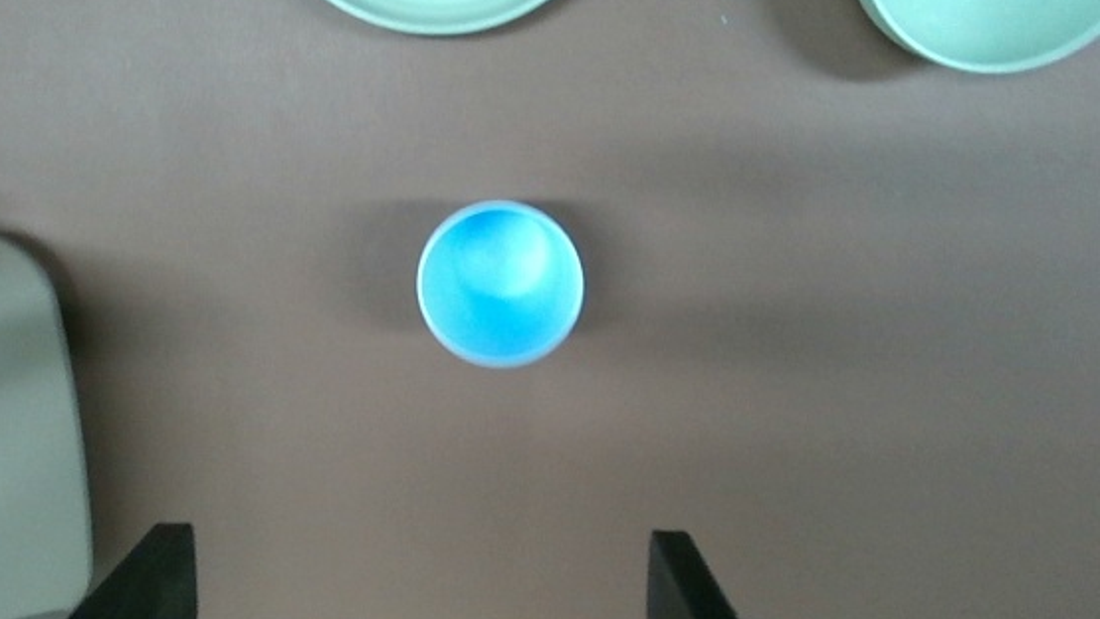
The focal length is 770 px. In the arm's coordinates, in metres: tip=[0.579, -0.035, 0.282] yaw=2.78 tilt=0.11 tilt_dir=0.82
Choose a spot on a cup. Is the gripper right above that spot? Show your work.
Cup: pixel (498, 270)
Spot straight below the gripper: (473, 302)
Offset right in the picture ~ 0.014 m
Offset up in the picture ~ 0.015 m
Picture right, in the arm's axes = (cos(yaw), sin(yaw)) = (cos(2.78), sin(2.78)) = (-0.935, 0.354)
Picture up, in the arm's axes = (-sin(yaw), cos(yaw)) = (-0.354, -0.935)
Move = offset right * picture right + offset up * picture up = 0.014 * (-0.935, 0.354) + 0.015 * (-0.354, -0.935) = (-0.018, -0.009) m
New position = tip + move = (0.579, -0.035) + (-0.018, -0.009) = (0.561, -0.044) m
Distance to move = sqrt((-0.018)**2 + (-0.009)**2) = 0.02012 m
Lined up (within 0.02 m)? 0.02012 >= 0.02, so no
